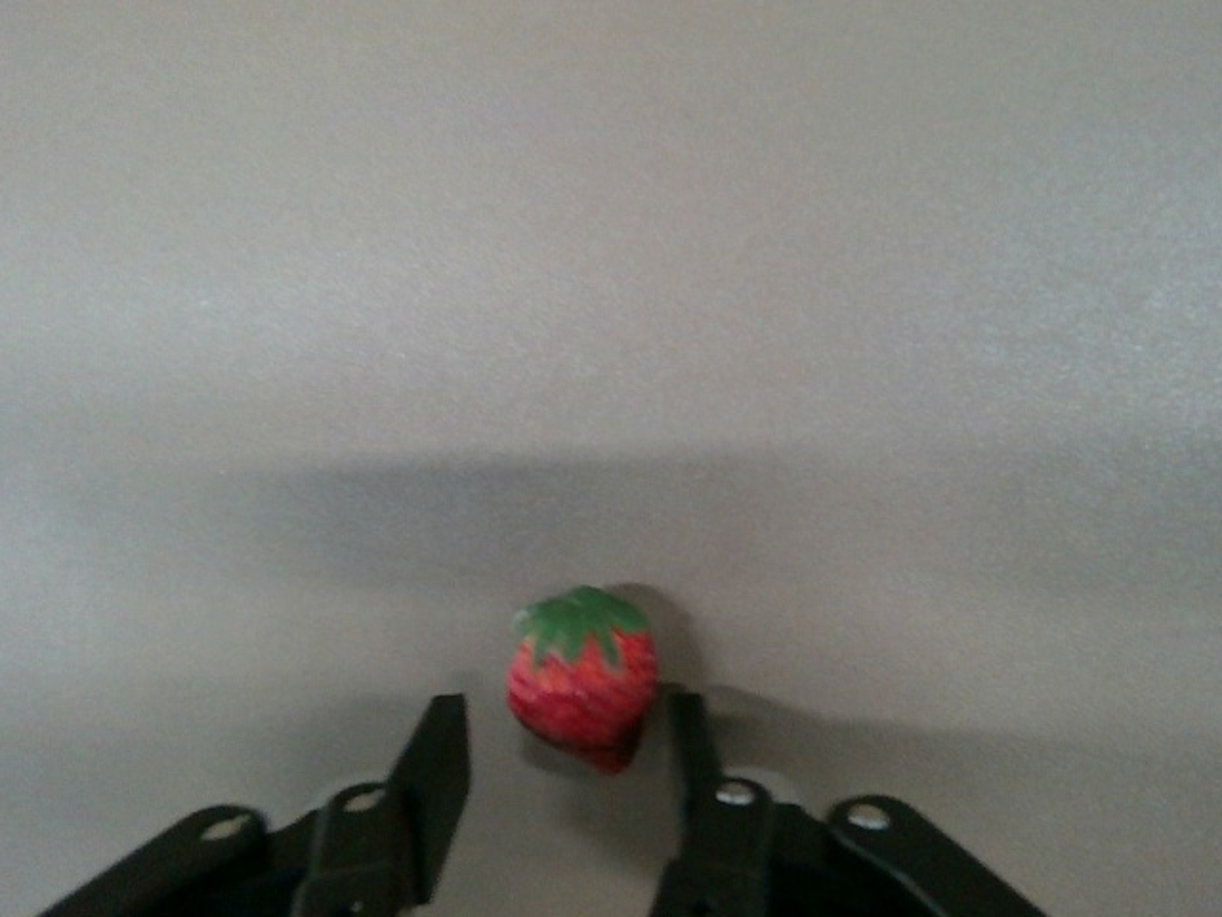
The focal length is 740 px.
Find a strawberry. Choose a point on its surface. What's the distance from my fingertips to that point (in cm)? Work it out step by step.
Where the fingertips would meet: at (567, 730), depth ≈ 16.4 cm
Strawberry: at (583, 677), depth ≈ 14.4 cm
Forward = object depth - fingertip depth = 14.4 - 16.4 = -2.0 cm
Right of the fingertips ≈ 0.4 cm
Down from the fingertips ≈ -1.8 cm
Total distance = √(forward² + right² + down²) = √((-2.0)² + 0.4² + (-1.8)²) = 2.7 cm
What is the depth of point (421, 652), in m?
0.179
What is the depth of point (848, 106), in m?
0.147
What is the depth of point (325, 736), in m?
0.187
